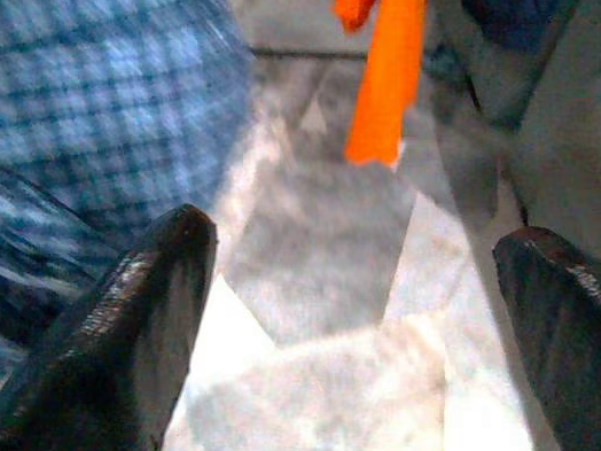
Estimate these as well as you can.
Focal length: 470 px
Assess if the point at (258, 306) is at a larger distance from the camera than the point at (484, 232). Answer: Nope
farther from camera: the point at (466, 335) or the point at (406, 155)? Answer: The point at (406, 155)
Depth reading at the point at (137, 287) in millimetres? Answer: 68 mm
